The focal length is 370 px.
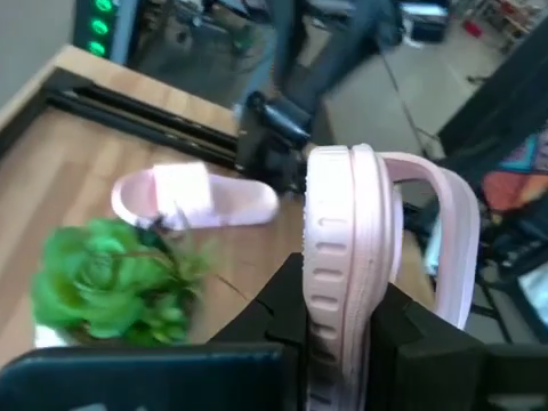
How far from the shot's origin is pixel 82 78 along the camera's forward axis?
63.9 cm

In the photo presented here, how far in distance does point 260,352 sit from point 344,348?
1.88 inches

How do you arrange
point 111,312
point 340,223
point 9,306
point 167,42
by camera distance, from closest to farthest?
point 340,223 → point 111,312 → point 9,306 → point 167,42

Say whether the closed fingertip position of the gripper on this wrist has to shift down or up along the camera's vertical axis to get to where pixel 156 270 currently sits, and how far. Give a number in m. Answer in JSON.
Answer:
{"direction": "down", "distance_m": 0.033}

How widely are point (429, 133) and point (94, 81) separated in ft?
12.045

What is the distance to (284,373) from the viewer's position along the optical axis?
3.5 centimetres

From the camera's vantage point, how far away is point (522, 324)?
214.1 centimetres

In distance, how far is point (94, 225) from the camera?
0.315 metres

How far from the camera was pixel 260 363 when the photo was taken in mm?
34

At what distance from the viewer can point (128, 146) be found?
1.974ft

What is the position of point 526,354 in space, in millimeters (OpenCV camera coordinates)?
(24, 14, 33)

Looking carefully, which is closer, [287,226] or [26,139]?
[26,139]

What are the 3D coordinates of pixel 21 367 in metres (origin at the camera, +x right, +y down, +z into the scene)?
(-0.023, 0.015, 0.035)

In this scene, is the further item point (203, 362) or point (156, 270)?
point (156, 270)

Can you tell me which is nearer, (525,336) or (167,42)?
(525,336)

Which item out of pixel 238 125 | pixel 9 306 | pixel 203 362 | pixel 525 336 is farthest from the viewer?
pixel 525 336

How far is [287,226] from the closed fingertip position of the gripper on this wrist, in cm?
53.5

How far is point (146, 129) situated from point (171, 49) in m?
1.964

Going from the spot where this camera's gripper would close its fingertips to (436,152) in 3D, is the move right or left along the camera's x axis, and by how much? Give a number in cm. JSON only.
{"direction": "right", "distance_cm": 155.9}

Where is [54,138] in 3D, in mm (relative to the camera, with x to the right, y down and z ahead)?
(-316, -96, 548)

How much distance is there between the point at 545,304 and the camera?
207.9 centimetres

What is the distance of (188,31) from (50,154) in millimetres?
2342

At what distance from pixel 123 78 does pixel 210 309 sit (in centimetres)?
48.5

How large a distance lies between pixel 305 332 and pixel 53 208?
0.500 metres

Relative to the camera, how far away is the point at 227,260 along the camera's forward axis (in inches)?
21.29

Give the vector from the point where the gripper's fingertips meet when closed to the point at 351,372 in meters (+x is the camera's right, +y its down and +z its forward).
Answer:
(0.000, 0.015, -0.032)

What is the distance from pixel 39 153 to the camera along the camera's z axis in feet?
1.702
